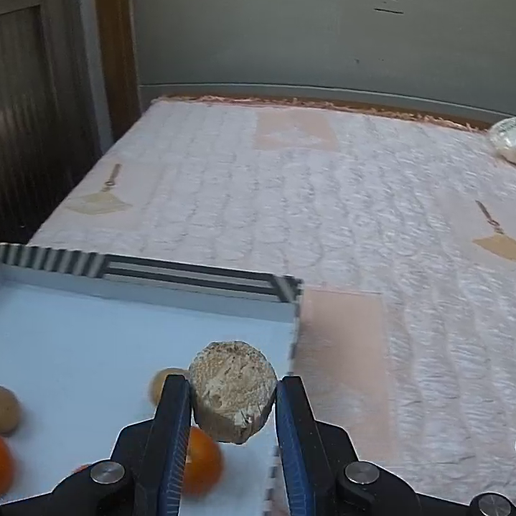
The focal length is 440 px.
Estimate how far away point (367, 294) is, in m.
0.297
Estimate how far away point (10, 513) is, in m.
0.070
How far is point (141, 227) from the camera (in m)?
0.364
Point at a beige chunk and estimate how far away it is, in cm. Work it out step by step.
Position in the image: (230, 375)
Edge pixels: (232, 341), (232, 442)
Size in pixels = 442 - 341 = 101 px
True size ~ 2.9 cm
Depth = focal length * true size / size in pixels = 440 * 2.9 / 101 = 12.6 cm
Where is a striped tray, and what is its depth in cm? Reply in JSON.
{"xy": [74, 330], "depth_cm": 27.0}
